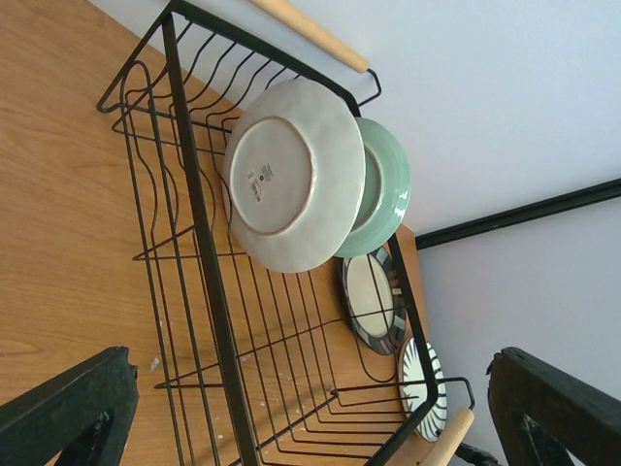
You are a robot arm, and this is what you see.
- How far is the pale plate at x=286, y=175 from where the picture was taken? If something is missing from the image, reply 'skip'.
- Its depth is about 40.0 cm.
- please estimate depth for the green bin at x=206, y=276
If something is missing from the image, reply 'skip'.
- skip
